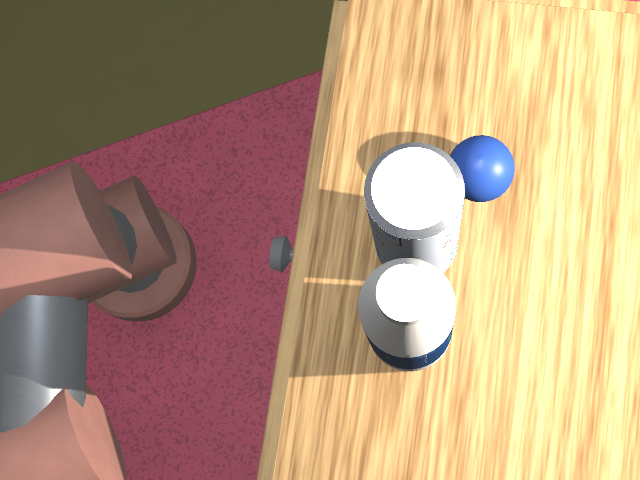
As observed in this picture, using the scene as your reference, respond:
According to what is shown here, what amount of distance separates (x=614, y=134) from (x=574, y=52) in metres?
0.063

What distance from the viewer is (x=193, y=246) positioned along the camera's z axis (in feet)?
3.316

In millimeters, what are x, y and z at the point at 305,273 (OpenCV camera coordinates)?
(-10, 22, 649)

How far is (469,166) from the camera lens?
0.612 m

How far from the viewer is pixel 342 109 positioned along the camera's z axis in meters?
0.672

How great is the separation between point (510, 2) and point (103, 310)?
51.8cm

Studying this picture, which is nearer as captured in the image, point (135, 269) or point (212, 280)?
point (135, 269)

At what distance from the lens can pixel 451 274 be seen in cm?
63.9

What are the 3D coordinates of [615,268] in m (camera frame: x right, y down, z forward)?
(0.189, 0.018, 0.629)

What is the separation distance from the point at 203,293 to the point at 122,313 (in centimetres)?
8.5

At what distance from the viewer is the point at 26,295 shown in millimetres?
645

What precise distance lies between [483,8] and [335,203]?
0.559 ft

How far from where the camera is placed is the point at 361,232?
65.1 cm

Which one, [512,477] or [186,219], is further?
[186,219]

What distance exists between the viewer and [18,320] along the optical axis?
2.117 feet

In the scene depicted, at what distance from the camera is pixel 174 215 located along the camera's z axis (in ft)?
3.380

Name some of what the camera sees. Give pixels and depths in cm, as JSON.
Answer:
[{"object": "can", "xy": [415, 204], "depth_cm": 51.4}]
